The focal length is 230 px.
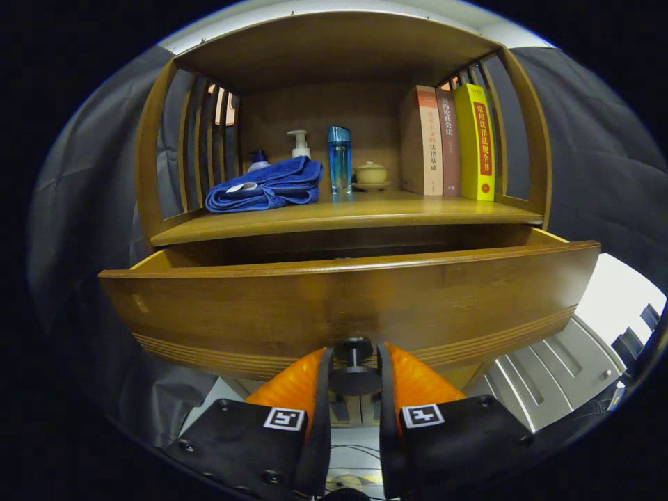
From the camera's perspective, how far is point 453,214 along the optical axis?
0.226m

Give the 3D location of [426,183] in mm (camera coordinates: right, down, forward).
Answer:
(177, -151, 397)

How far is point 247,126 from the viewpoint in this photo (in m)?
0.508

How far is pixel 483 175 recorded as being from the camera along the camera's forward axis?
31.9 cm

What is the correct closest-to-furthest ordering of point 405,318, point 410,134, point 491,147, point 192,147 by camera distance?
point 405,318, point 491,147, point 192,147, point 410,134

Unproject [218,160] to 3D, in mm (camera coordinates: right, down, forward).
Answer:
(-270, -240, 441)

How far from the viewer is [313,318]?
14.5cm

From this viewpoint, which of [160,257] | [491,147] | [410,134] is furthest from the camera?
[410,134]

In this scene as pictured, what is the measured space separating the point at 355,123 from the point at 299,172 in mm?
289

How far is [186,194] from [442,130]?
19.51 inches

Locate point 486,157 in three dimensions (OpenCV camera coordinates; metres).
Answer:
(0.266, -0.195, 0.305)

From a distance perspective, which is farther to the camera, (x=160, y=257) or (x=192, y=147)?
(x=192, y=147)

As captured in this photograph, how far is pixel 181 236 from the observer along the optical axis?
248 millimetres

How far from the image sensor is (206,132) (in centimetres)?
36.4

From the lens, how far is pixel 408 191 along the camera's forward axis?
498 millimetres

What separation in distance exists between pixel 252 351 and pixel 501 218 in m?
0.314

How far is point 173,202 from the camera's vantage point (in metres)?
0.308

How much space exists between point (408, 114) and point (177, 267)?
56.1 cm

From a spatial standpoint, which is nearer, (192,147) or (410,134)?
(192,147)

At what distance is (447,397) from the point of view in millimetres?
69

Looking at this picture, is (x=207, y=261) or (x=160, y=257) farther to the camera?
(x=207, y=261)

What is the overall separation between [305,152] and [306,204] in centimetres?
25.5

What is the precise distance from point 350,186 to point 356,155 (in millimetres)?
108
